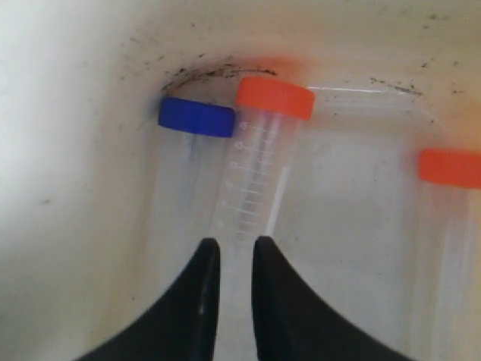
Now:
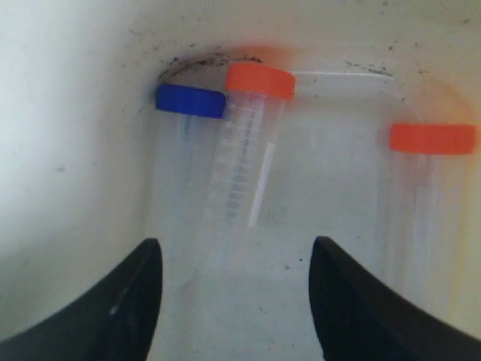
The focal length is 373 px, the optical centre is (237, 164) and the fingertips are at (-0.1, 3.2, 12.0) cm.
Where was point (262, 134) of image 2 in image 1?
[276, 158]
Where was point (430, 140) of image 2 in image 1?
[467, 172]
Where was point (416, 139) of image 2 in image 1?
[449, 169]
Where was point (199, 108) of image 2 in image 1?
[207, 126]
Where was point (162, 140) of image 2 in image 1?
[165, 159]
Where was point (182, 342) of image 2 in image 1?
out of view
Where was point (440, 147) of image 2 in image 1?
[476, 180]
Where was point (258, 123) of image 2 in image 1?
[272, 145]
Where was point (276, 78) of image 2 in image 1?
[295, 96]
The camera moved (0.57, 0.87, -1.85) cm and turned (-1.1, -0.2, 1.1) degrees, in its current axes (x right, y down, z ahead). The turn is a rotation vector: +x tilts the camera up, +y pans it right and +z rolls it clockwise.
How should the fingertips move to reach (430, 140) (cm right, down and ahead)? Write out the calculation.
Same point in image 1: (467, 172)
Lens distortion: small
With the camera's turn undone = (467, 172) rotated by (1.1, 0.2, -1.1) degrees = (469, 160)
Parallax in x = 469 - 430 = 39 px
Pixels from centre = 469 - 237 = 232 px
Depth = (focal length * move right - pixels from centre * move ahead) / parallax = (373 * 0.57 - 232 * (-1.85)) / 39 = (212.61 - (-429.2)) / 39 = 641.81 / 39 = 16.5 cm
Right of the camera = (x - centre x) * depth / focal length = (430 - 237) * 16.5 / 373 = 8.5 cm
Down from the camera = (y - centre y) * depth / focal length = (140 - 164) * 16.5 / 373 = -1.1 cm
From the fingertips = (right, down, depth) - fingertips = (8.5, -1.1, 16.5) - (-0.1, 3.2, 12.0) = (8.6, -4.3, 4.5) cm
Between the fingers? no
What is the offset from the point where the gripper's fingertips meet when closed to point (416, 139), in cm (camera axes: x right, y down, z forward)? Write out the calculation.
Same point in image 1: (449, 169)
Lens distortion: small
With the camera's turn undone = (449, 169) rotated by (1.1, 0.2, -1.1) degrees = (451, 158)
Parallax in x = 451 - 416 = 35 px
Pixels from centre = 451 - 237 = 214 px
Depth = (focal length * move right - pixels from centre * move ahead) / parallax = (373 * 0.57 - 214 * (-1.85)) / 35 = (212.61 - (-395.9)) / 35 = 608.51 / 35 = 17.4 cm
Right of the camera ≈ 8.2 cm
Down from the camera ≈ -1.2 cm
From the fingertips = (right, down, depth) - fingertips = (8.2, -1.2, 17.4) - (-0.1, 3.2, 12.0) = (8.3, -4.4, 5.4) cm
Between the fingers? no
